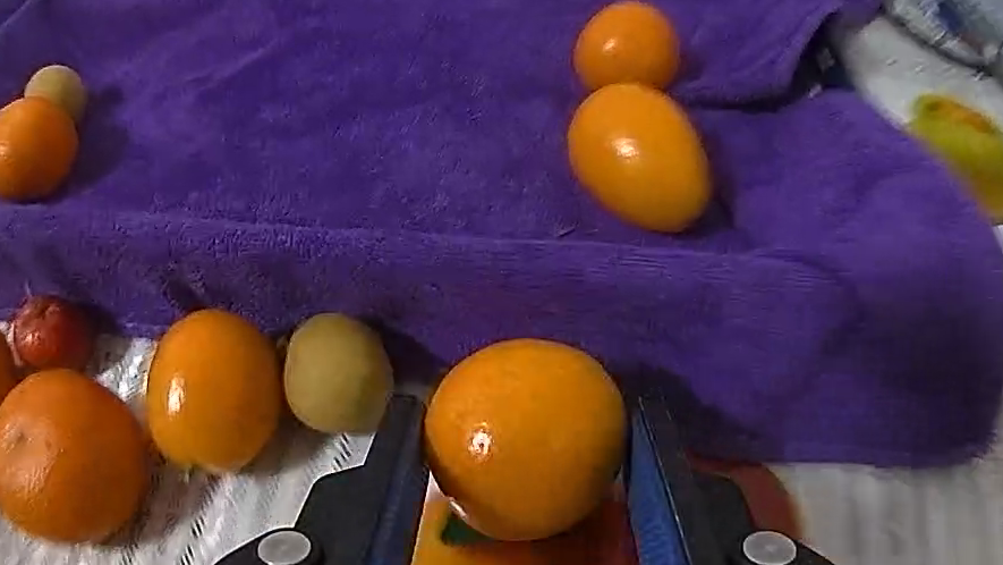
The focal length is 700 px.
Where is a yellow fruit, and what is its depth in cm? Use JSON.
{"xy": [527, 421], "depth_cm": 10.3}
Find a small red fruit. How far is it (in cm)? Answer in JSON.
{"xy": [49, 335], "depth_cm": 15.1}
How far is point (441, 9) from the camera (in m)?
0.259
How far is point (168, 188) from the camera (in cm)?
20.2
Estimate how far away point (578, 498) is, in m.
0.104
